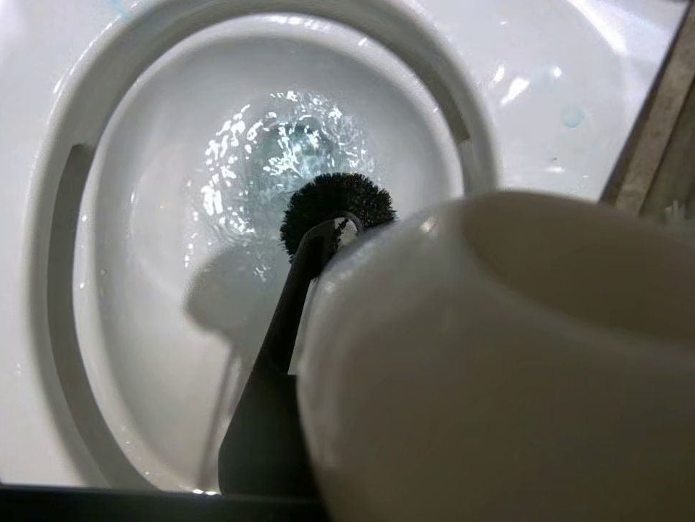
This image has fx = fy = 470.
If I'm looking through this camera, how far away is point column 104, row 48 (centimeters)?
26.3 cm
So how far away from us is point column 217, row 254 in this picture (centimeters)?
43.8 cm
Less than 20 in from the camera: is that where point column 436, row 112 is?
yes
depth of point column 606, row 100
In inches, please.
12.0 in
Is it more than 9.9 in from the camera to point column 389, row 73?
yes
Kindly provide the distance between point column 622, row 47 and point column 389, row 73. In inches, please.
5.9 in
